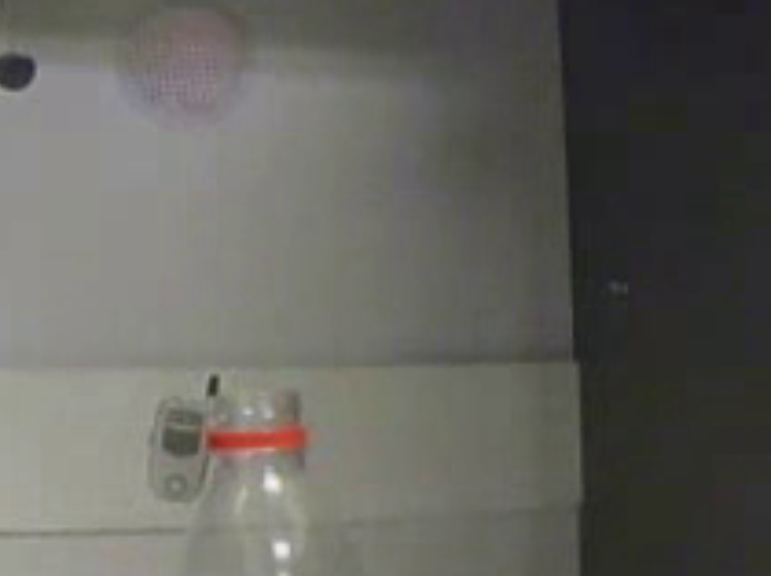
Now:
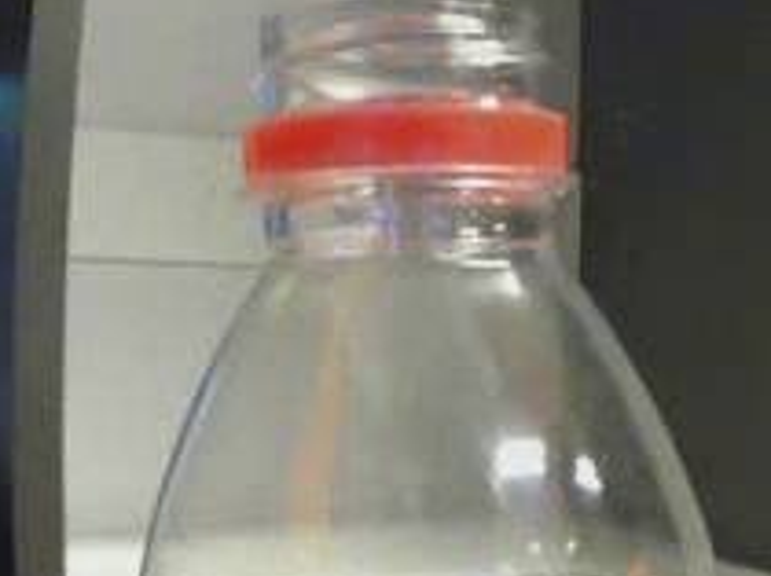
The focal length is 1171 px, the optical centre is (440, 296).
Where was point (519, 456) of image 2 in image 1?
moved
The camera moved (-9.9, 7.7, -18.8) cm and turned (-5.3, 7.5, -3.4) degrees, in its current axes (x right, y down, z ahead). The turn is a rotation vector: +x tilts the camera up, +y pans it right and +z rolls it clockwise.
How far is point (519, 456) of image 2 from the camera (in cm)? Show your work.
Same point in image 1: it moved, so can't triangulate
Depth by eye ≈ 10.2 cm
